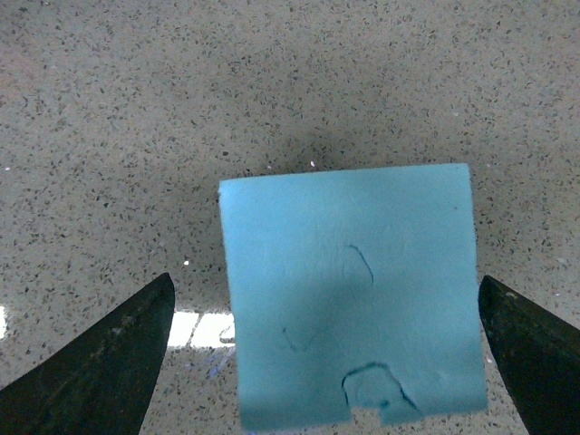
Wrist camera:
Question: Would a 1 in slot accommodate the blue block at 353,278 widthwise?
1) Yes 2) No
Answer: 2

